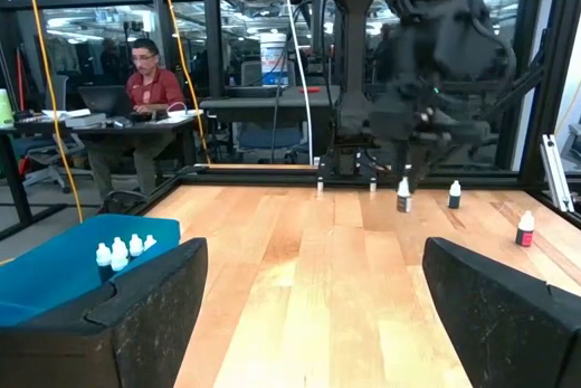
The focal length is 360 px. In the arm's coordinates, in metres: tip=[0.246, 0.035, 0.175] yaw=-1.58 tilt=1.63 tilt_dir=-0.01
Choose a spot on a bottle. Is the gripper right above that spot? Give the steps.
Bottle: pixel (402, 195)
Going straight down, the gripper lands: below the image
Error right in the image: about 0.146 m
Error up in the image: about 0.375 m
Image right, in the arm's axes = (cos(yaw), sin(yaw)) = (cos(-1.58), sin(-1.58)) = (-0.009, -1.000)
Image up, in the arm's axes = (-sin(yaw), cos(yaw)) = (1.000, -0.009)
Move = error right * image right + error up * image up = 0.146 * (-0.009, -1.000) + 0.375 * (1.000, -0.009) = (0.374, -0.149) m
Goal = tip + move = (0.246, 0.035) + (0.374, -0.149) = (0.620, -0.114) m
Distance to move = sqrt(0.374^2 + (-0.149)^2) = 0.403 m
Lined up (within 0.02 m)? 0.403 >= 0.02, so no
